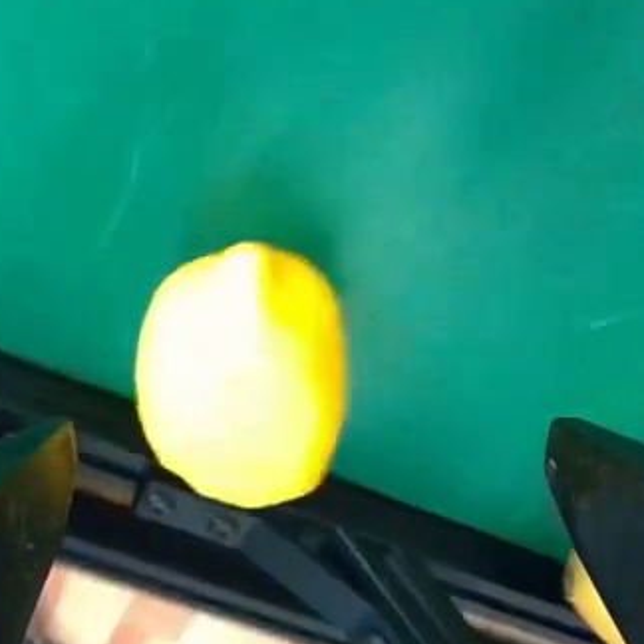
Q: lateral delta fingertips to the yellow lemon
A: It comes to 1.4 cm left.
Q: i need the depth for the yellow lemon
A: It's 12.9 cm away.
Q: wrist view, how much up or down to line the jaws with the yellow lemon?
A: Nudge it 0.5 cm up.
